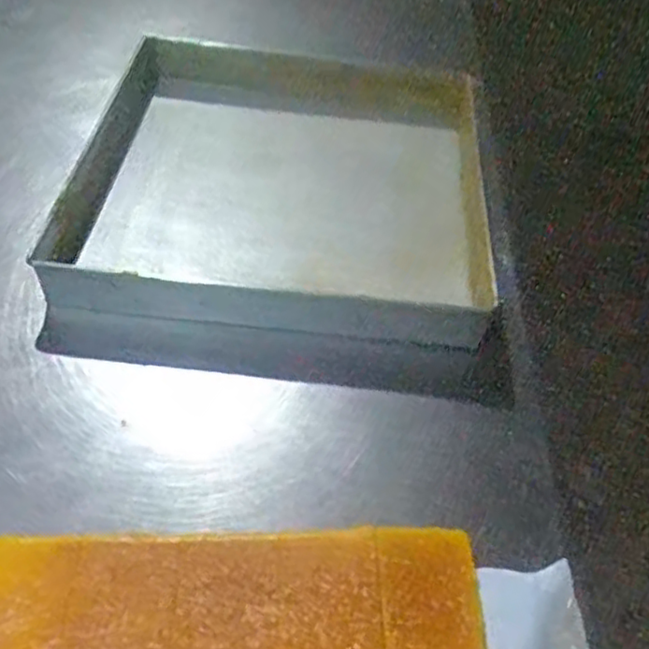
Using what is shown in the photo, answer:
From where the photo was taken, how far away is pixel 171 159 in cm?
84.4

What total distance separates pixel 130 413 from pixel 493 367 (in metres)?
0.330

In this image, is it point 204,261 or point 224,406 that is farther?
point 204,261

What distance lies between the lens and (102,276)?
642 millimetres

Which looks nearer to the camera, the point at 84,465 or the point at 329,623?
the point at 329,623

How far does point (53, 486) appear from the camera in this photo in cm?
57.8

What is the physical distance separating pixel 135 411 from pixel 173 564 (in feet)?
0.516

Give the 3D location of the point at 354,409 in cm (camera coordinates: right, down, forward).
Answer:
(2.8, 7.7, 62.6)

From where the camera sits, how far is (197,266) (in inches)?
28.81

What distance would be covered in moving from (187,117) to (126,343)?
1.192 feet

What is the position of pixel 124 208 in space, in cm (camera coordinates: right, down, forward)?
(-22.5, -13.1, 77.8)

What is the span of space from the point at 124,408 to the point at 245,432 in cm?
10.8

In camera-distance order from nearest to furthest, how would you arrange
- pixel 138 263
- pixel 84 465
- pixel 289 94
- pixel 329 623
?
pixel 329 623 < pixel 84 465 < pixel 138 263 < pixel 289 94

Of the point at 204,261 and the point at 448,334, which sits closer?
the point at 448,334

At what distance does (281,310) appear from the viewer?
64.7 cm

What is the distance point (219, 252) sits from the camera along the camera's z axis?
2.437ft

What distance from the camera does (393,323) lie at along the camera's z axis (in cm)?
64.2

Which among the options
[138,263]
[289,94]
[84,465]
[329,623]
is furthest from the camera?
[289,94]

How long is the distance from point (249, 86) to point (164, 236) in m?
0.288

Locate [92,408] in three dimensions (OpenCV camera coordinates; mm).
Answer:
(-206, 74, 611)

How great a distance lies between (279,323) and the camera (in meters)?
0.655

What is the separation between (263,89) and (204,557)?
0.649 meters

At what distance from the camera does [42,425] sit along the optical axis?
608 millimetres
